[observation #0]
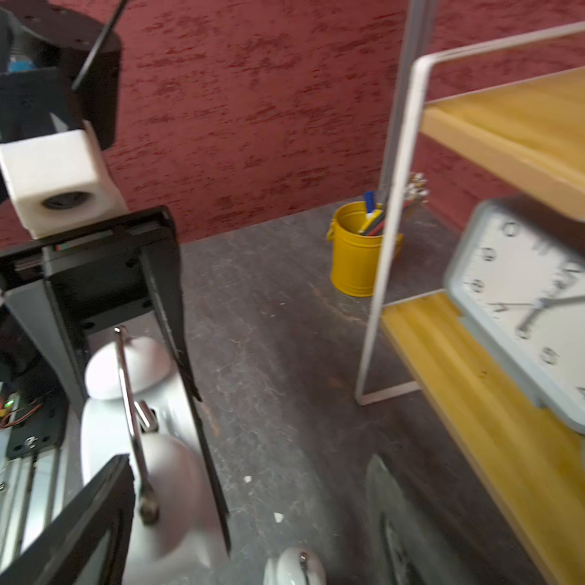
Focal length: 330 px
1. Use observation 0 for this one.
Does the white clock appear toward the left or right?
right
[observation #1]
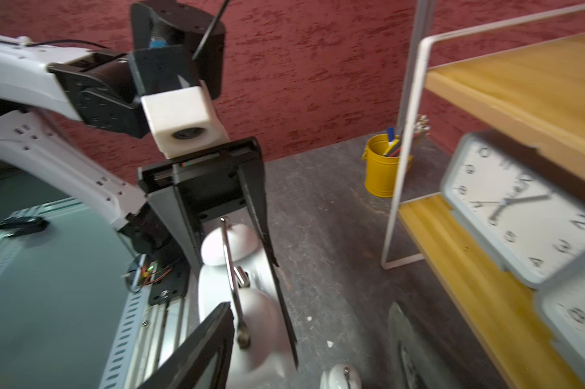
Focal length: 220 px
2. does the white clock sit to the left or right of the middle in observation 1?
right
